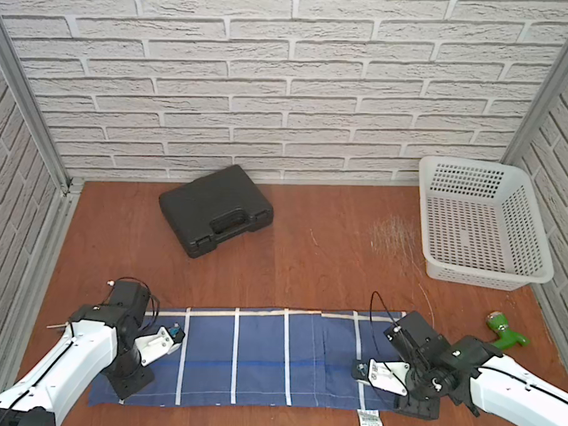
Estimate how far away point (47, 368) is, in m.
0.510
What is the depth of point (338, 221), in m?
1.153
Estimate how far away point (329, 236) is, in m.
1.131
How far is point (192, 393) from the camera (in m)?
0.872
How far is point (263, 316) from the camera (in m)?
0.953
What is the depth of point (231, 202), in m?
1.136
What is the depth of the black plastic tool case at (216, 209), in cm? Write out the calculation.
Real size ≈ 24.8 cm
Edge pixels: (171, 229), (260, 189)
Size in the image = √((260 − 171)² + (229 − 189)²) = 98 px
Focal length ≈ 450 px
Distance from the camera = focal length × real size / size in the image = 450 × 24.8 / 98 = 113.9 cm
